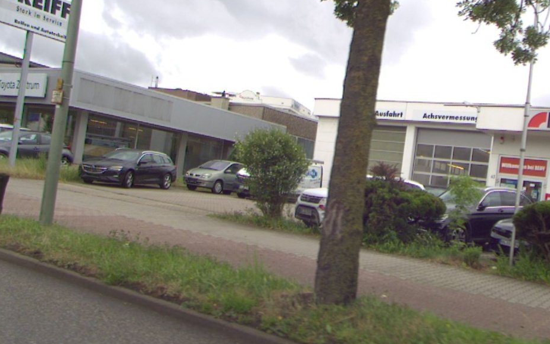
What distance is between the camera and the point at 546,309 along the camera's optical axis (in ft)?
24.9

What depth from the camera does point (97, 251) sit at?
7.49 meters

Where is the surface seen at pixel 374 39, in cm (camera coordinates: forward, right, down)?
(551, 95, -121)

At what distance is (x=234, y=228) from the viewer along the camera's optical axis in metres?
13.1

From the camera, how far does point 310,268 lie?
8.91 meters

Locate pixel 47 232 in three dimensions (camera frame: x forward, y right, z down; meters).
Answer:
(8.65, -3.11, 0.81)

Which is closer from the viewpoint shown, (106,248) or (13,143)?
(106,248)

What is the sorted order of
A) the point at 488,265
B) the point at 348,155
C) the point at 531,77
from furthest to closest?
the point at 488,265 → the point at 531,77 → the point at 348,155

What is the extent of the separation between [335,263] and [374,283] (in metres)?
2.95

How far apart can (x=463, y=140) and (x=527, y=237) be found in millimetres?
16108

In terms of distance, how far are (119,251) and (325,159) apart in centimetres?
2438

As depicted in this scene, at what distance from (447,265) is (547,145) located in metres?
12.4

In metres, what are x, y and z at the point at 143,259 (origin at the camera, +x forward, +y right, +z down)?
(7.16, -1.52, 0.99)

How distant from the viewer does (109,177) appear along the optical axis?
2226 cm

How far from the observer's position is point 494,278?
33.2 ft

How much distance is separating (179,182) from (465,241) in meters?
19.3

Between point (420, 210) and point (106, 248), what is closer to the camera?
point (106, 248)

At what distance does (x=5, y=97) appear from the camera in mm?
30063

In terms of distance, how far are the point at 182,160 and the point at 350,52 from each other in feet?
93.0

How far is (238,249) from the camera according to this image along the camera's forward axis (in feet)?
33.6

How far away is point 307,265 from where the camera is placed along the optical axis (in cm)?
930

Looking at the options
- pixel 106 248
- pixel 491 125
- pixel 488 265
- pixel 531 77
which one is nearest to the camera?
pixel 106 248

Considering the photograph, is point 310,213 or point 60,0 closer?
point 310,213
